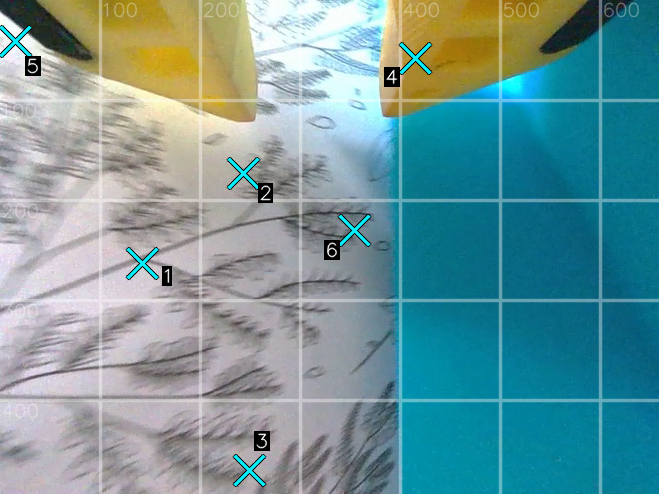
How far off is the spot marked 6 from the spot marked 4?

Approximately 1.9 inches

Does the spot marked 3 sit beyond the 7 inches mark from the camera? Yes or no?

No

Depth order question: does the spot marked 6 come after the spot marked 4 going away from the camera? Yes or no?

Yes

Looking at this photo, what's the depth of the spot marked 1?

Approximately 3.3 inches

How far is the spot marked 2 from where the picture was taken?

Approximately 3.8 inches

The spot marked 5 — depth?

Approximately 3.2 inches

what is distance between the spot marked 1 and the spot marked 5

Approximately 2.0 inches

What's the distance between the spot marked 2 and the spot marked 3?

Approximately 2.7 inches

